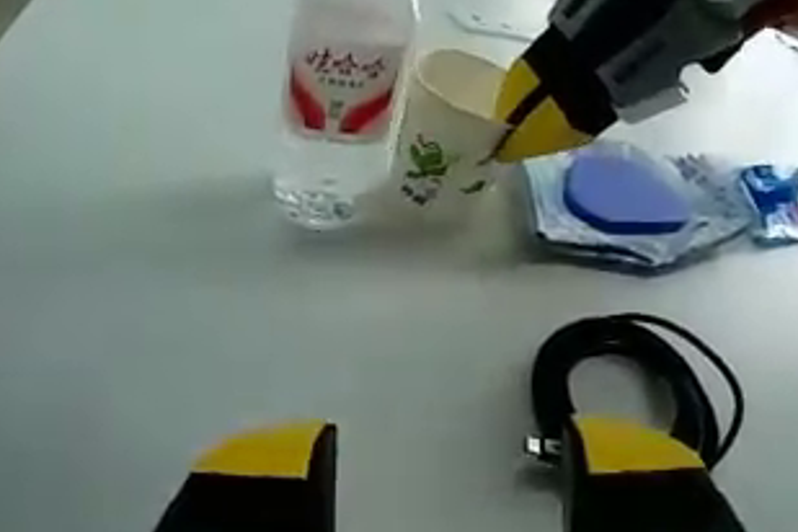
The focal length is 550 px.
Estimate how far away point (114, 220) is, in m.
0.239
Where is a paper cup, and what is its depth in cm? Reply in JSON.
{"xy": [448, 133], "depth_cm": 26.3}
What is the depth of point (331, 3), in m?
0.207
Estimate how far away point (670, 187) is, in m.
0.400
